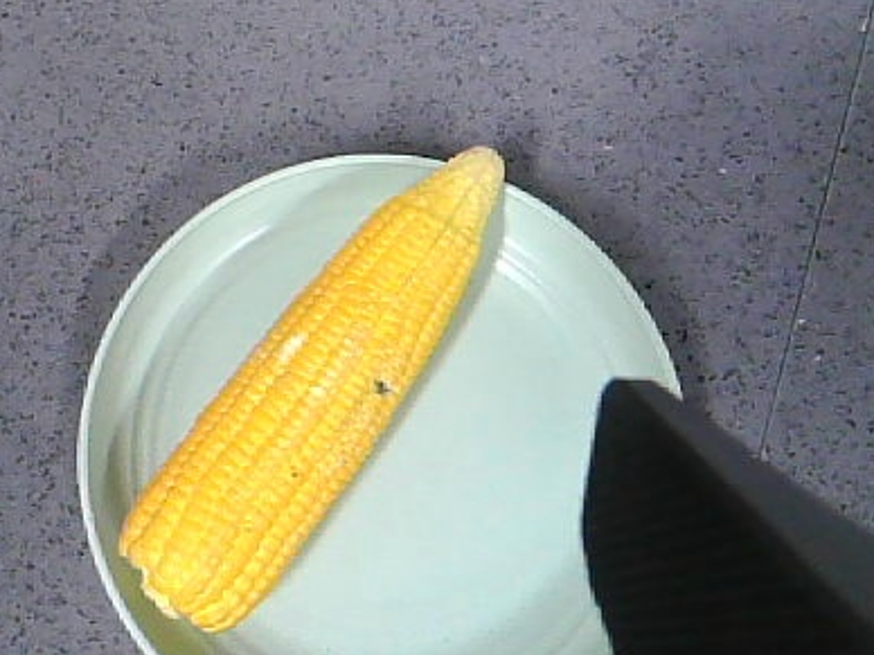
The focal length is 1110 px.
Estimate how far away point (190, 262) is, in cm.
40.1
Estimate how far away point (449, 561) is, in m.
0.362
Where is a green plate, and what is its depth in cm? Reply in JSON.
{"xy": [431, 629], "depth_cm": 35.4}
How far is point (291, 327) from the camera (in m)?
0.355
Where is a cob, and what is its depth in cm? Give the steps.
Pixel: (244, 489)
Opposite edges: (157, 606), (497, 154)
Size in the image = sqrt((497 - 157)**2 + (606 - 154)**2) = 566 px
Physical size ~ 18.0 cm
Distance = focal length * physical size / size in the image = 1110 * 18.0 / 566 = 35.3 cm
